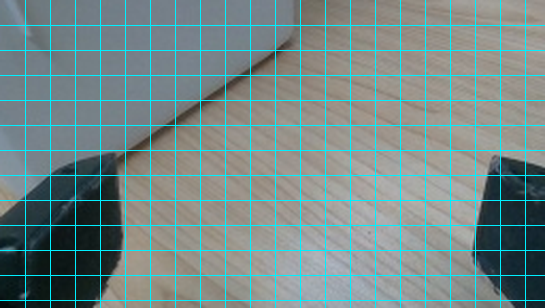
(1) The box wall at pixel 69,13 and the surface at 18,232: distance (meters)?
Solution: 0.102
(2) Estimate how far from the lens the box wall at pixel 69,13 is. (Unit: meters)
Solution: 0.144
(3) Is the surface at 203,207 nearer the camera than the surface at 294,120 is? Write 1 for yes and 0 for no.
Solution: 1
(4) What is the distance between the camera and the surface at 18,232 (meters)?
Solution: 0.064
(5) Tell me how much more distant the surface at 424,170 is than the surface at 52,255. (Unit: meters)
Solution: 0.106
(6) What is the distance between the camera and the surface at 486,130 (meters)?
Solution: 0.186
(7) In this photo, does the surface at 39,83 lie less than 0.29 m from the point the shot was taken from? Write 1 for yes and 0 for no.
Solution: 1
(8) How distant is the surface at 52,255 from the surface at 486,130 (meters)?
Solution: 0.168
